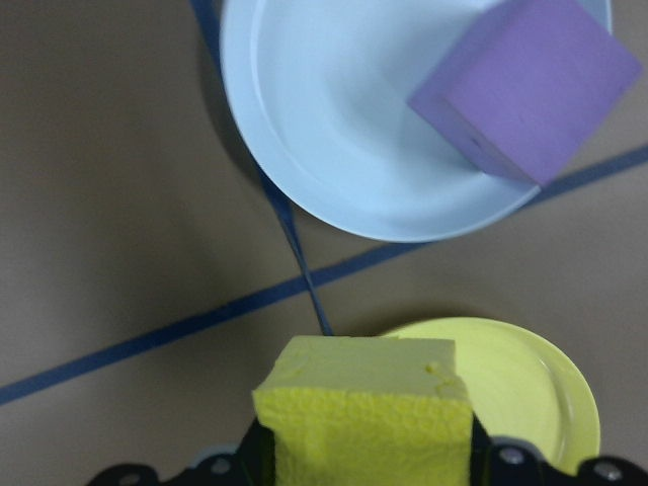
Input: How far is the purple block at column 525, row 87 from me, looking through this camera, in inches?
Output: 7.5 inches
Input: What's the range from the camera to the yellow plate at column 525, row 390, in inches?
Output: 11.5 inches
Input: Hey, which is nearer the camera, the light blue plate at column 334, row 133 or the surface at column 528, row 105?
Output: the surface at column 528, row 105
Input: is the camera less than 3.9 inches away from the surface at column 140, row 127
Answer yes or no.
Output: no
Input: Is the surface at column 311, row 411 less than 6 inches away from where the picture was taken? Answer yes or no.
Output: yes
Input: How far does the camera sit from the surface at column 224, row 243, in inches?
Output: 10.3 inches
Input: Estimate the real-world distance between the purple block at column 525, row 87 and the light blue plate at column 334, row 133. (in inches)
Output: 3.8 inches
